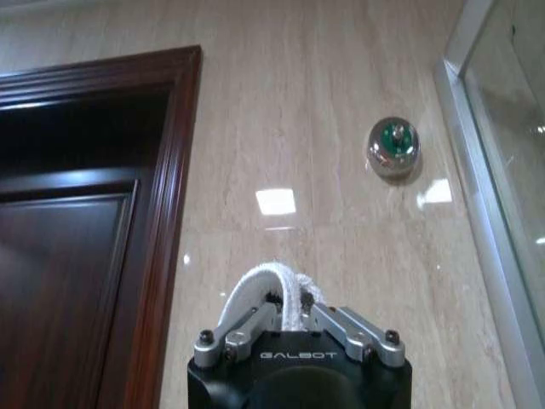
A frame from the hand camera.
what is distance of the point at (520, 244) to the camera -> The camera is 15.7 inches from the point at (520, 244).
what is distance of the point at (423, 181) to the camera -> The camera is 19.6 inches from the point at (423, 181).
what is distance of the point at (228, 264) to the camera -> The camera is 19.7 inches from the point at (228, 264).
